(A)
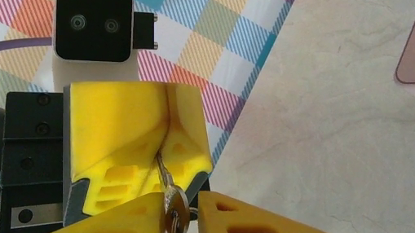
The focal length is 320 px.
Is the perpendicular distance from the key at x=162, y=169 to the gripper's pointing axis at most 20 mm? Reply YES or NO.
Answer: YES
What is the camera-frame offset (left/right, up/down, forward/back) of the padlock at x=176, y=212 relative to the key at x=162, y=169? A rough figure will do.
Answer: 4 mm to the right; 9 mm down; 11 mm back
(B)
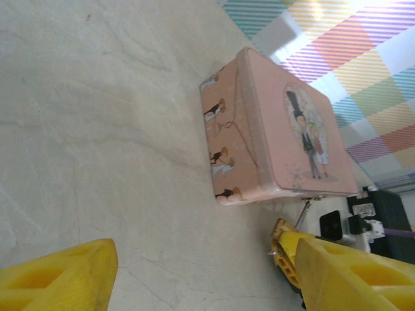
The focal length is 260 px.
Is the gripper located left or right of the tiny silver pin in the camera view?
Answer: Left
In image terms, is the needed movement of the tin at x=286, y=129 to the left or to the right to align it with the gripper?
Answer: Left
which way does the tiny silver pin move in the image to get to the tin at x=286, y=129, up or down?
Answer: Up
